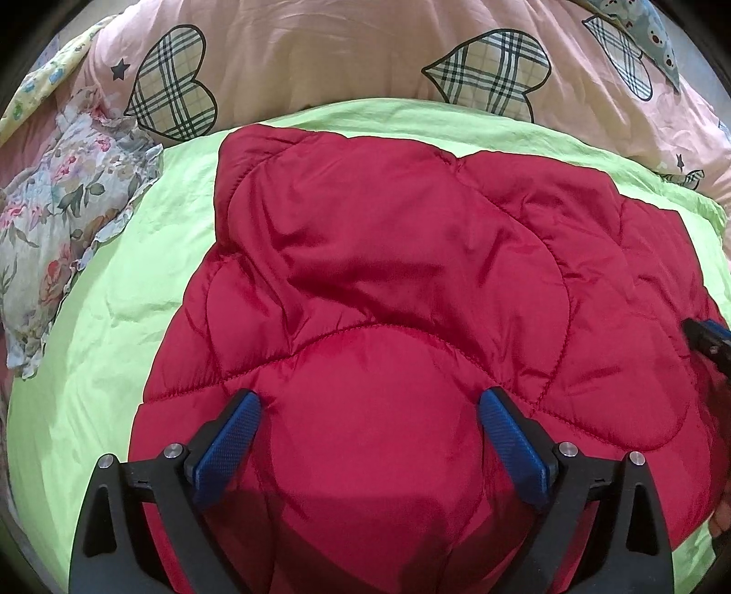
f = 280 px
1. Point to the red quilted jacket, then give the depth in m.
(410, 283), 0.121 metres
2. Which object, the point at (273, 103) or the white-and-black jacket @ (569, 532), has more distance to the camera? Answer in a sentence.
There isn't a white-and-black jacket in this view.
3. What's the distance from my viewpoint to the point at (508, 396)? Answer in a sentence.
That's 0.095 metres.
